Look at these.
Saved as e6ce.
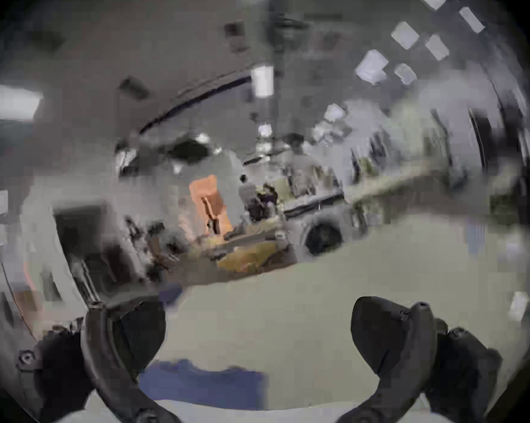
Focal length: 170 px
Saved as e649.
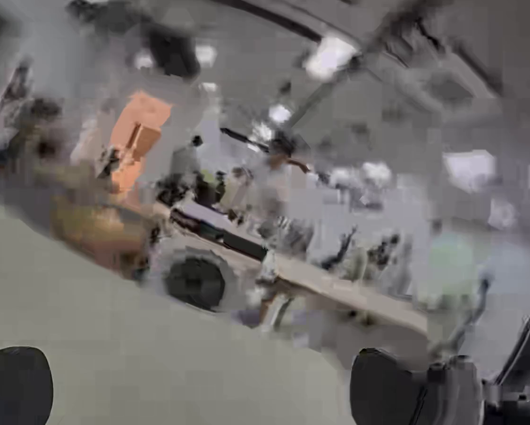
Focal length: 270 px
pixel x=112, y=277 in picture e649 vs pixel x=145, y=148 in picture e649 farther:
pixel x=145, y=148 in picture e649
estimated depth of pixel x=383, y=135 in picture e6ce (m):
5.32
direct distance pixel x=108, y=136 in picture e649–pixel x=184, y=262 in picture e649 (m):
5.75
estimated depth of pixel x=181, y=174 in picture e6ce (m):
6.20
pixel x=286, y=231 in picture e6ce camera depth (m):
1.45
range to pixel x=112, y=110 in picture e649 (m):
5.56
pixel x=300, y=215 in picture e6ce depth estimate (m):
1.43
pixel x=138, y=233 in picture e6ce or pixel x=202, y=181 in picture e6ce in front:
pixel x=138, y=233 in picture e6ce
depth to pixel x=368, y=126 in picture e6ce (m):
5.39
